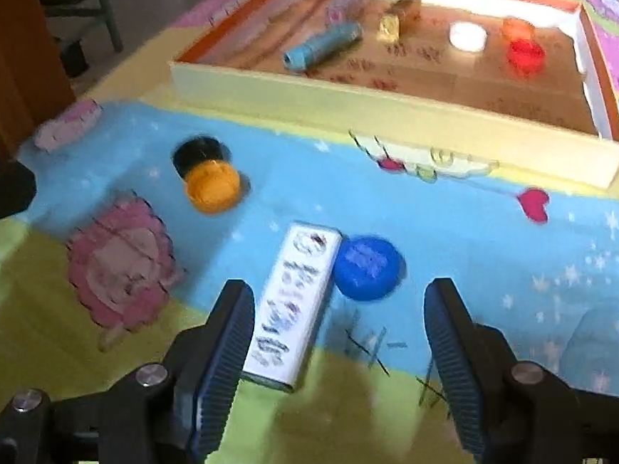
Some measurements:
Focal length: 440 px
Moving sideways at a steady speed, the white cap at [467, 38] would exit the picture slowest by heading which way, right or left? left
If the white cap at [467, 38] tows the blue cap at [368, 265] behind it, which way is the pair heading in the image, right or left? right
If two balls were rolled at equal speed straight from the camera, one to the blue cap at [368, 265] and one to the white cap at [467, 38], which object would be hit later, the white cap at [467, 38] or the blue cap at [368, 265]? the white cap
